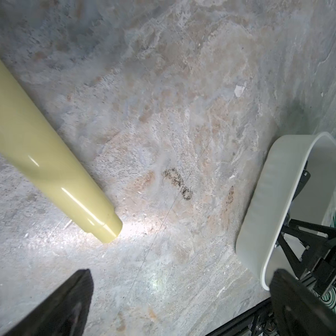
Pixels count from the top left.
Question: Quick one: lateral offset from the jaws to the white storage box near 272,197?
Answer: Right by 0.139m

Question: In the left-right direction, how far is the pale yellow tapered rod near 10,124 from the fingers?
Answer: Left by 0.100m

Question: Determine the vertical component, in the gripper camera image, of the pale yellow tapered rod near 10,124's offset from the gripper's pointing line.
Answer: Up by 0.061m

